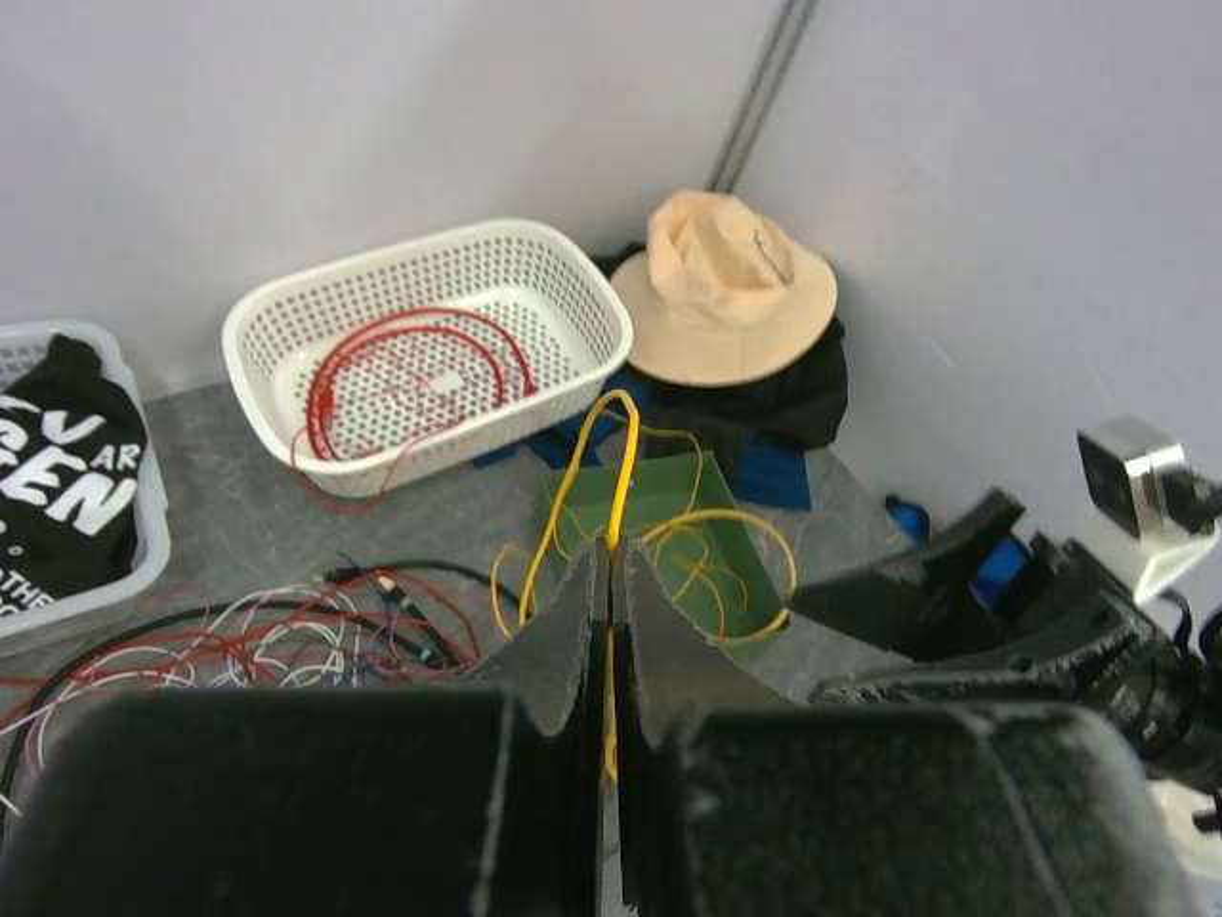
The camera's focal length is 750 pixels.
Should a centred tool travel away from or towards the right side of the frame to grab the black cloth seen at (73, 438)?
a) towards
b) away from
b
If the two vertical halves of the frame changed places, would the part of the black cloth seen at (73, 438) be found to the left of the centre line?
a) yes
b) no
b
